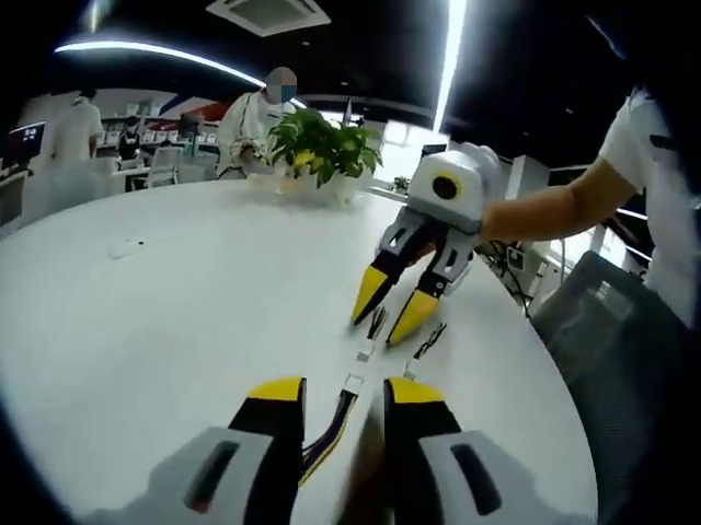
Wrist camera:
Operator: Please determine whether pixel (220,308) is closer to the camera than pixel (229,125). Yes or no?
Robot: yes
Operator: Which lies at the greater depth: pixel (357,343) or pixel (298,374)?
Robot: pixel (357,343)
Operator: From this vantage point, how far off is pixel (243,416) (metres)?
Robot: 0.065 m
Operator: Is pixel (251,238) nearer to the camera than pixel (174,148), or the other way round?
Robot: pixel (251,238)
